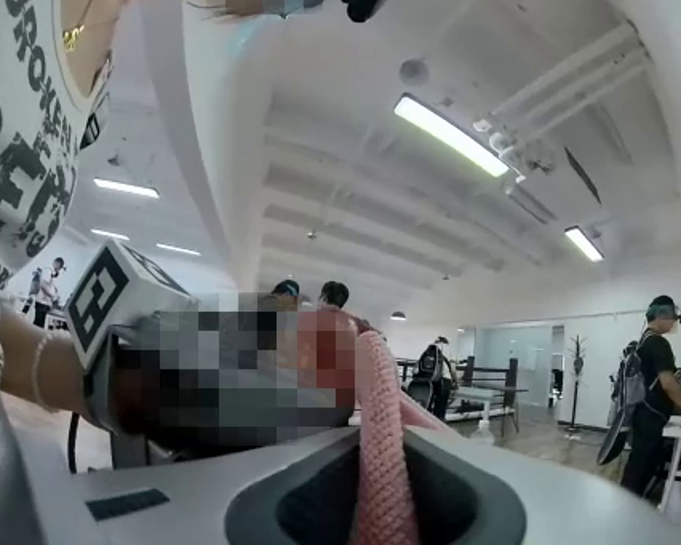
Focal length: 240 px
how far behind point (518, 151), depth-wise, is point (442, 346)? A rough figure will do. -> 3 feet
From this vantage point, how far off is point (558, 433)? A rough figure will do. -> 8 feet
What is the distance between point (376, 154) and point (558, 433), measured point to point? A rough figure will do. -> 17 feet
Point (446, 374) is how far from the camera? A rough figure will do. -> 8 feet
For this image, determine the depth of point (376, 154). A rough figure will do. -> 9 feet
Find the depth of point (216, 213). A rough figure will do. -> 8 feet
